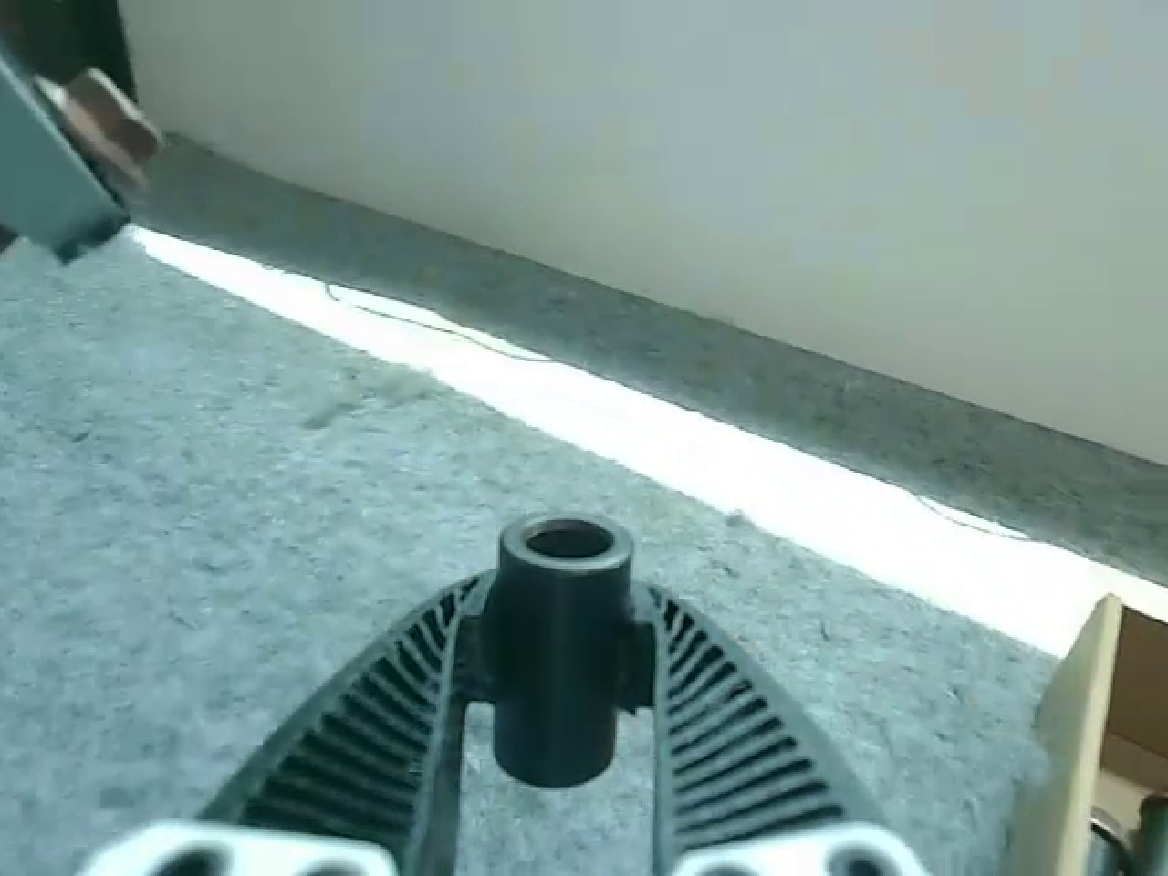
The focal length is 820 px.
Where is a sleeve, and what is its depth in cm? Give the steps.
Pixel: (563, 659)
Edges: (553, 787), (558, 515)
Span in the image = √((558 − 553)² + (787 − 515)²) = 272 px
Physical span ≈ 3.9 cm
Distance = focal length × physical span ÷ span in the image = 820 × 3.9 ÷ 272 = 11.8 cm
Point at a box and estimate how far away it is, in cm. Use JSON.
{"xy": [1077, 769], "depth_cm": 19.8}
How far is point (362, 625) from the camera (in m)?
0.279
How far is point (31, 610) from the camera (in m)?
0.271
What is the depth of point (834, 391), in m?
0.451
